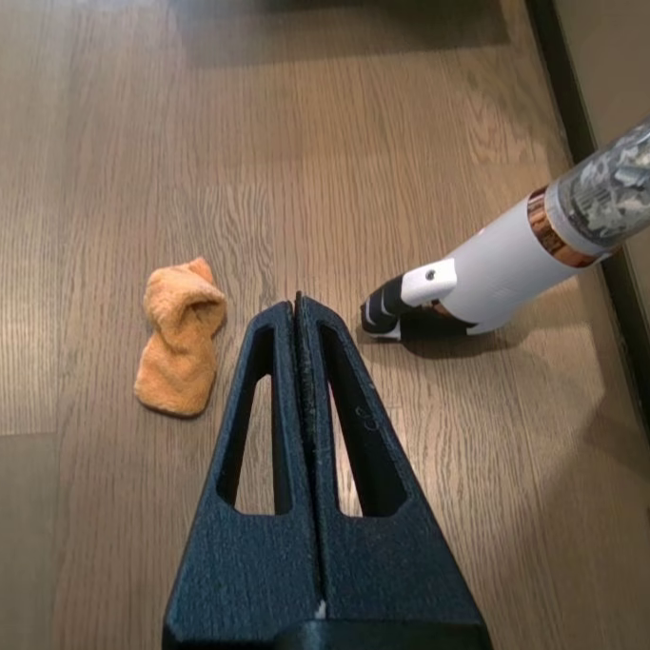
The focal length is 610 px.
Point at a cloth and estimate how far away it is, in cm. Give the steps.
Pixel: (180, 337)
Opposite edges: (173, 416), (190, 261)
Apparent size = √((190 - 173)² + (416 - 261)²) = 156 px
Actual size ≈ 17.9 cm
Depth = focal length × actual size / apparent size = 610 × 17.9 / 156 = 70.0 cm
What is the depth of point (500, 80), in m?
0.80
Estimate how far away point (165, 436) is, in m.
0.67
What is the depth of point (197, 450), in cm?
66.0
